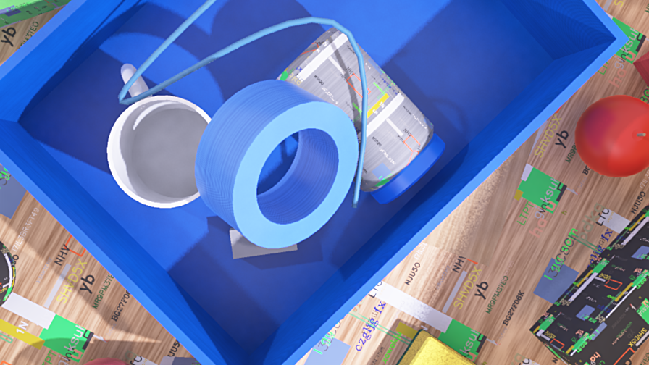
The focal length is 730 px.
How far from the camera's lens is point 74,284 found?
63.7 centimetres

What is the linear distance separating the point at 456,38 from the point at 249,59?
18.8 centimetres

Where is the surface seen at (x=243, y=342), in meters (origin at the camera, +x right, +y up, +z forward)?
(-0.072, -0.143, 0.649)

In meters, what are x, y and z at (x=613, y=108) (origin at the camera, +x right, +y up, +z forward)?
(0.246, 0.063, 0.620)

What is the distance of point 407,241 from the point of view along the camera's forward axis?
1.786 ft

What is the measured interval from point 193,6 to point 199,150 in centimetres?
18.3

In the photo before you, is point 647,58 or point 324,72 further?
point 647,58

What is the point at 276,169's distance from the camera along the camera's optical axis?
647 mm

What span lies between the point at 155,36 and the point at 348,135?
8.33 inches

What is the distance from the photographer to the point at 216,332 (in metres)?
0.61

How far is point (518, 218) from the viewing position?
0.67 meters

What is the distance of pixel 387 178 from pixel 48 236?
0.982 ft

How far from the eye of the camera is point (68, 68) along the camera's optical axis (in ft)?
2.00

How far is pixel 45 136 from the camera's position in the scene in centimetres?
62.8

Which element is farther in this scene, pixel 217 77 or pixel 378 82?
pixel 217 77

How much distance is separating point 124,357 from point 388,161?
0.962 ft

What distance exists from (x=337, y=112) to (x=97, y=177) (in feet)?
0.79

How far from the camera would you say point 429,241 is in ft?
2.18

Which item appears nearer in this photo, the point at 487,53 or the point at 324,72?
the point at 324,72

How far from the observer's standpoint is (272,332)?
65.1cm

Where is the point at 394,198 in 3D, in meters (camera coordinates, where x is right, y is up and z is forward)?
(0.057, -0.013, 0.592)
